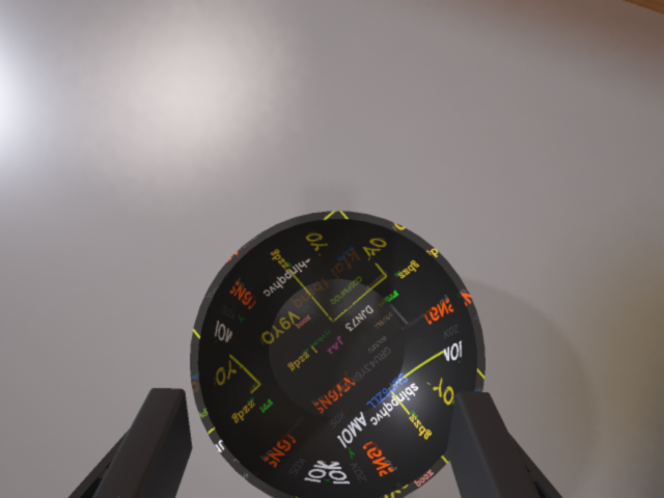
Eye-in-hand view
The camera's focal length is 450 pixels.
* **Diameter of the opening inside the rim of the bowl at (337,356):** 16.7 cm
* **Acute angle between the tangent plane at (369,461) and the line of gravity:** 36°
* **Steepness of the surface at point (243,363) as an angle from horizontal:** 46°
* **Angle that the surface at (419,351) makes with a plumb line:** 47°
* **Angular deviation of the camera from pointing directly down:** 6°
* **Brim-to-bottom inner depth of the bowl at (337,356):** 5.1 cm
